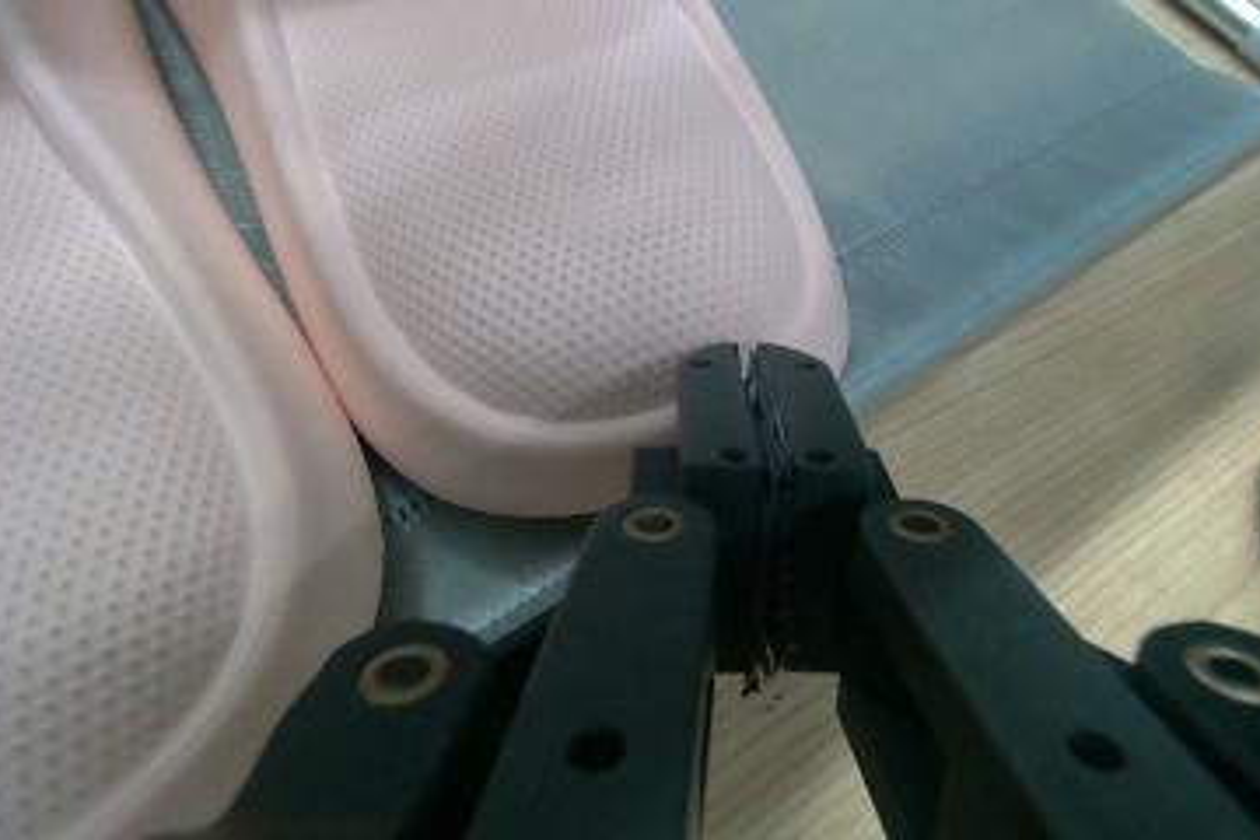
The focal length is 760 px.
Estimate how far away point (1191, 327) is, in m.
0.168
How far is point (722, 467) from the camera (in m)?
0.080
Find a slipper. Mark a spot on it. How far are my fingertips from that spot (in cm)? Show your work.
Where the fingertips would meet: at (729, 387), depth ≈ 10.8 cm
Slipper: at (540, 204), depth ≈ 12.0 cm
Ahead = object depth − fingertip depth = 12.0 − 10.8 = 1.2 cm
Right of the fingertips ≈ -2.9 cm
Down from the fingertips ≈ -2.9 cm
Total distance = √(ahead² + right² + down²) = √(1.2² + (-2.9)² + (-2.9)²) = 4.3 cm
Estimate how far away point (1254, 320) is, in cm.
17.2
